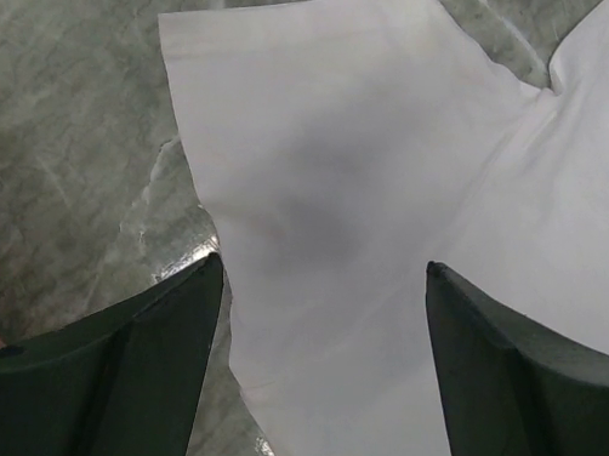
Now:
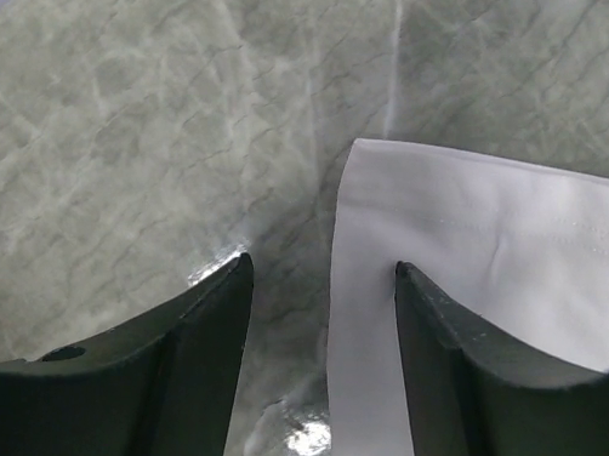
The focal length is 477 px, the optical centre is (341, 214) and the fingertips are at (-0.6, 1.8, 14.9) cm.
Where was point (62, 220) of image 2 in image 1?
[6, 30]
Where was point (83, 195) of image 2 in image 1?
[20, 12]
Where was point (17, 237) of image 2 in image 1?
out of view
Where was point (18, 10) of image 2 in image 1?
out of view
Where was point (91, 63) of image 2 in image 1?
out of view
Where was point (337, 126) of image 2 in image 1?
out of view
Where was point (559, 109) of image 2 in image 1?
out of view
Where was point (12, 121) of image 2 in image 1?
out of view
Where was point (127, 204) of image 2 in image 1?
[53, 15]
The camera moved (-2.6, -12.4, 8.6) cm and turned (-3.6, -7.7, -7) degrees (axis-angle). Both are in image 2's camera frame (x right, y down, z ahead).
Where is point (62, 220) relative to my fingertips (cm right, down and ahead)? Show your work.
In image 1: (6, 30)
Lens distortion: small
With the camera's turn undone = (6, 30) rotated by (3.6, 7.7, 7) degrees = (111, -24)
Parallax in y = -24 - 220 = -244 px
Pixels from centre = -24 - 214 = -238 px
Depth = (focal length * move down - pixels from centre * move ahead) / parallax = (477 * (-12.4) - (-238) * 8.6) / (-244) = (-5914.8 - (-2046.8)) / (-244) = -3868 / (-244) = 15.9 cm
Right of the camera: about -9.5 cm
Down from the camera: about 0.2 cm
From the fingertips = (right, down, depth) - fingertips = (-9.5, 0.2, 15.9) - (-0.6, 1.8, 14.9) = (-8.9, -1.6, 1.0) cm
Is that point where the fingertips would close? no
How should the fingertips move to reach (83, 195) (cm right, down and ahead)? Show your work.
In image 1: (20, 12)
Lens distortion: small
With the camera's turn undone = (20, 12) rotated by (3.6, 7.7, 7) degrees = (125, -40)
Parallax in y = -40 - 195 = -235 px
Pixels from centre = -40 - 214 = -254 px
Depth = (focal length * move down - pixels from centre * move ahead) / parallax = (477 * (-12.4) - (-254) * 8.6) / (-235) = (-5914.8 - (-2184.4)) / (-235) = -3730.4 / (-235) = 15.9 cm
Right of the camera = (x - centre x) * depth / focal length = (83 - 341) * 15.9 / 477 = -8.6 cm
Down from the camera = (y - centre y) * depth / focal length = (195 - 214) * 15.9 / 477 = -0.6 cm
From the fingertips = (right, down, depth) - fingertips = (-8.6, -0.6, 15.9) - (-0.6, 1.8, 14.9) = (-8.0, -2.4, 1.0) cm
Is that point where the fingertips would close? no
